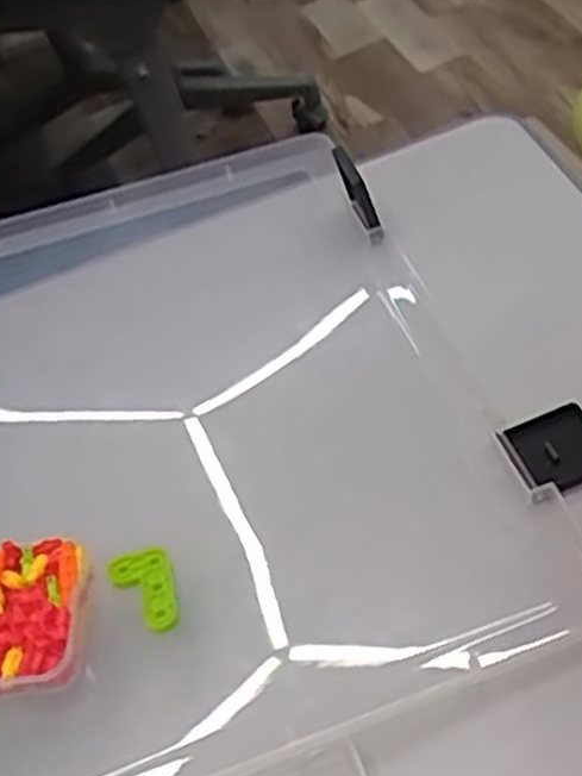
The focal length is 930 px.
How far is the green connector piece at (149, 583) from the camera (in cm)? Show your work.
Endpoints: (134, 550), (159, 633)
Actual span ≈ 3.4 cm
Apparent span = √((159 − 134)² + (633 − 550)²) = 87 px
Distance = focal length × actual span / apparent span = 930 × 3.4 / 87 = 36.3 cm
